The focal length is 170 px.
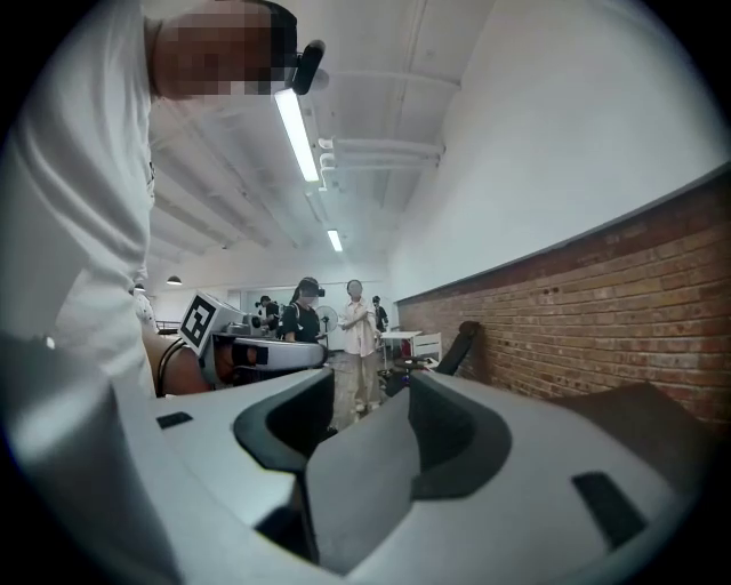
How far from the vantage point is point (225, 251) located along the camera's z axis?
4.85m

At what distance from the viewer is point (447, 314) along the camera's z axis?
2092 mm

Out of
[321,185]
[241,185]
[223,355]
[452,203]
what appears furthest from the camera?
[241,185]

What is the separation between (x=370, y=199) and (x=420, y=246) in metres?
1.36

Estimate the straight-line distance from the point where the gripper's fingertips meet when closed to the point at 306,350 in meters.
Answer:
0.10

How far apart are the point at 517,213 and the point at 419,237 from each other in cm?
179.9

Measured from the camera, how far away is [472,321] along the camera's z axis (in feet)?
4.89

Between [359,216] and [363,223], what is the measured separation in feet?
0.99

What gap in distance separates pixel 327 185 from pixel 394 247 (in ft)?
8.60

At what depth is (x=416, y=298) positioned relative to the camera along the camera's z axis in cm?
330.9

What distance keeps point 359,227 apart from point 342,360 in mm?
3397

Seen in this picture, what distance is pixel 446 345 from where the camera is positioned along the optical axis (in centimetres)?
213.4

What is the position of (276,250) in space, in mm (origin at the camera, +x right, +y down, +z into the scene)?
(-3139, -1247, 5330)

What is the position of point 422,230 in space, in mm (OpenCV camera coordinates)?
(774, -859, 2444)

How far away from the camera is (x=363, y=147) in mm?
1488

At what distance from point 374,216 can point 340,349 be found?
389.9 centimetres

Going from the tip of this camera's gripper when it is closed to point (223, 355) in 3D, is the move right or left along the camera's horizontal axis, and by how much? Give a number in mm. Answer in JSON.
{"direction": "left", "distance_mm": 164}

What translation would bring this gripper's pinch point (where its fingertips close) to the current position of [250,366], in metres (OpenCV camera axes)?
(-0.128, 0.036, 0.056)

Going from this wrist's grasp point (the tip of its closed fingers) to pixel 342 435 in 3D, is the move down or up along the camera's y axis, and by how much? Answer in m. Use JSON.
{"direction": "down", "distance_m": 0.481}

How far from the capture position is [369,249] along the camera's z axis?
5.55 m

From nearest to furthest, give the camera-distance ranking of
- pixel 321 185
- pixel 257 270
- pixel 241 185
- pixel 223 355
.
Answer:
pixel 223 355, pixel 321 185, pixel 241 185, pixel 257 270

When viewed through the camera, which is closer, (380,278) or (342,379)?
(342,379)

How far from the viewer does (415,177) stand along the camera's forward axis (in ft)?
7.68

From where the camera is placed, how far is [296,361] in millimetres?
173

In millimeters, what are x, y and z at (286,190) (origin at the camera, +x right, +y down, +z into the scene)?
(-1635, -1899, 2899)

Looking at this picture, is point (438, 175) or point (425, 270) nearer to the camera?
point (438, 175)
